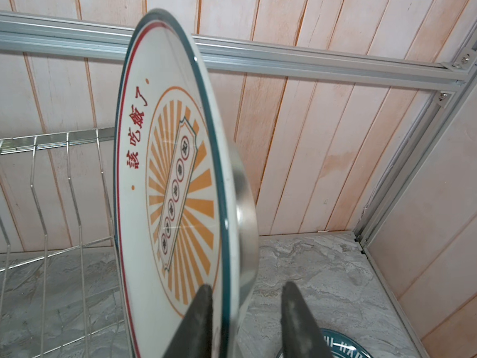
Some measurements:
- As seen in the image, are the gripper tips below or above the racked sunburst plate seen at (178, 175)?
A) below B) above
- A
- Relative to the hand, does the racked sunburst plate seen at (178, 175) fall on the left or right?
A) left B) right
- A
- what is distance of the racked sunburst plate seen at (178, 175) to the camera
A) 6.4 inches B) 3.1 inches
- A
